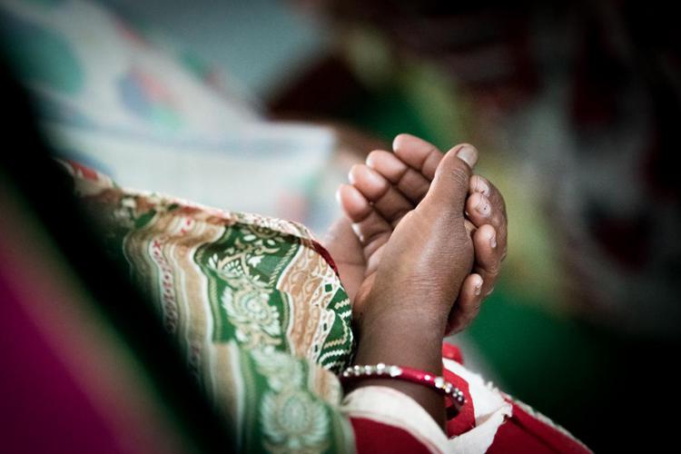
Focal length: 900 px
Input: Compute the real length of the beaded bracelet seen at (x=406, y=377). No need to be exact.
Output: Probably 6 centimetres.
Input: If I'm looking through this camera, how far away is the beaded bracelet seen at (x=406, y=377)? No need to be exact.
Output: Its depth is about 48 centimetres.
